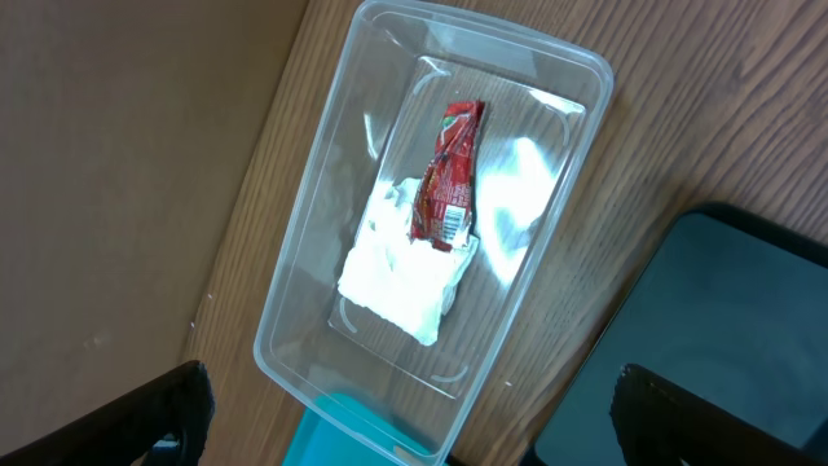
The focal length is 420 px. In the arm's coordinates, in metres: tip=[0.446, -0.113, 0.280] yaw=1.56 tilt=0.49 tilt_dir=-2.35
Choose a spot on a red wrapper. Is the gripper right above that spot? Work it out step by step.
Red wrapper: at (441, 221)
Going straight down, the gripper lands at: (533, 243)
Error right in the image ≈ -0.072 m
Error up in the image ≈ 0.019 m
Image right, in the arm's axes = (cos(yaw), sin(yaw)) = (cos(1.56), sin(1.56)) = (0.011, 1.000)
Image up, in the arm's axes = (-sin(yaw), cos(yaw)) = (-1.000, 0.011)
Move = error right * image right + error up * image up = -0.072 * (0.011, 1.000) + 0.019 * (-1.000, 0.011) = (-0.020, -0.072) m
Goal = tip + move = (0.446, -0.113) + (-0.020, -0.072) = (0.426, -0.185) m
Distance to move = sqrt((-0.020)^2 + (-0.072)^2) = 0.075 m
Lined up (within 0.02 m)? 0.075 >= 0.02, so no
